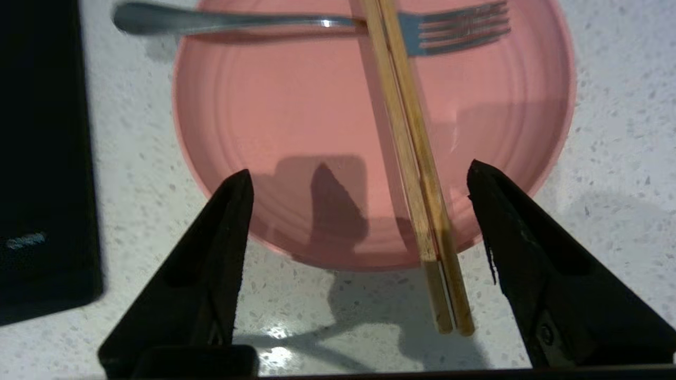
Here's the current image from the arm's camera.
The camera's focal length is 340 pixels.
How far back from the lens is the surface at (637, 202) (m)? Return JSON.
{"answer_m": 0.176}
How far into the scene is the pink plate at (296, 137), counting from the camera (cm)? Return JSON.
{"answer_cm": 19.7}
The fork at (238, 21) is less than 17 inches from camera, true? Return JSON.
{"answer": true}
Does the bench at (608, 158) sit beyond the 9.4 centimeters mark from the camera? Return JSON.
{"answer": true}
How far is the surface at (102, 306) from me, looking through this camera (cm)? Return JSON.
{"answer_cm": 20.1}
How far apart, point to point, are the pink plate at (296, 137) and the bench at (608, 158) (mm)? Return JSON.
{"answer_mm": 169}
